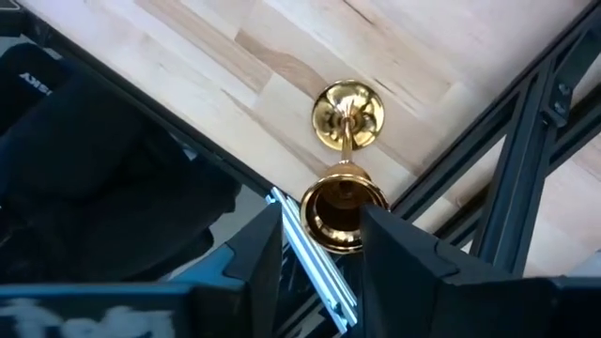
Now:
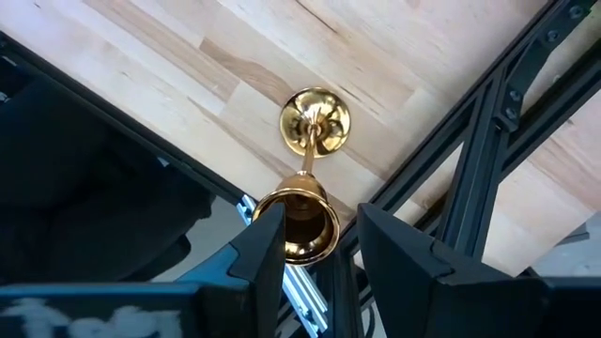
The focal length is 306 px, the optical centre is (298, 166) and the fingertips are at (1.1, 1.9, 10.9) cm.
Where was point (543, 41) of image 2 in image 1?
[597, 32]
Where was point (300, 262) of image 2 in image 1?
[347, 250]
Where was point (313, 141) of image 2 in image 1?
[348, 133]
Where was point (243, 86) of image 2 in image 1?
[277, 79]
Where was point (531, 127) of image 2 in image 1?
[579, 122]
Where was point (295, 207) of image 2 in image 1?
[339, 196]
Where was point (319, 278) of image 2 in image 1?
[347, 272]
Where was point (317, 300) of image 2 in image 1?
[346, 294]
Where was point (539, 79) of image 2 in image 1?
[590, 72]
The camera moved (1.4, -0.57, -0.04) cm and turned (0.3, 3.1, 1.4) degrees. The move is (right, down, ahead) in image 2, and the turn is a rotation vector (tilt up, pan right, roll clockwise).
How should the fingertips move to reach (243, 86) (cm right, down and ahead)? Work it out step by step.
Match in image 1: (277, 79)
Lens distortion: small
Corrected for the turn = (277, 79) rotated by (-0.3, -3.1, -1.4) degrees = (258, 81)
Disparity in x = 258 - 243 = 15 px
Pixels from centre = 258 - 298 = -40 px
Depth = (focal length · move right - pixels from centre · move ahead) / disparity = (306 · 1.4 - (-40) · (-0.04)) / 15 = (428.4 - 1.6) / 15 = 426.8 / 15 = 28.5 cm
Right of the camera = (x - centre x) · depth / focal length = (243 - 298) · 28.5 / 306 = -5.1 cm
Down from the camera = (y - centre y) · depth / focal length = (86 - 166) · 28.5 / 306 = -7.5 cm
From the fingertips = (right, down, depth) - fingertips = (-5.1, -7.5, 28.5) - (1.1, 1.9, 10.9) = (-6.2, -9.4, 17.6) cm
If I closed now, would that point be between the fingertips? no
